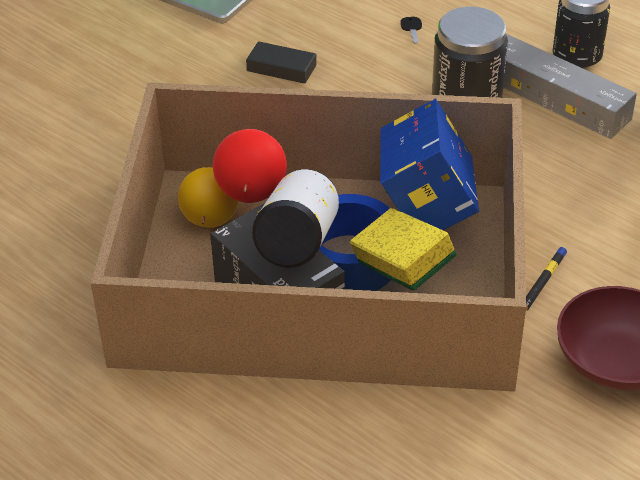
I need the actual distance from the box @ 428,167 to the key @ 411,26, not the on-screen one. [m] No need to be exact.
=> 0.4
Compare the depth of the sponge @ 403,248 and the point at 487,182; which is closer to the camera?
=> sponge @ 403,248
Camera-to-jar @ 470,53 range? [m] No need to be exact.
=> 1.6
What's the distance to the box @ 428,167 from the camera position? [m] No need to be exact.
=> 1.4
Tell which is farther away: the key @ 411,26 or the point at 513,242.
=> key @ 411,26
Can you tell how far the point at 451,245 is from the camera? [m] No need to be exact.
=> 1.3
How far is the point at 278,258 from where the picture was taken? [m] No need to be exact.
=> 1.3
The point at 378,122 is how far from the camera? [m] No need to be exact.
=> 1.5
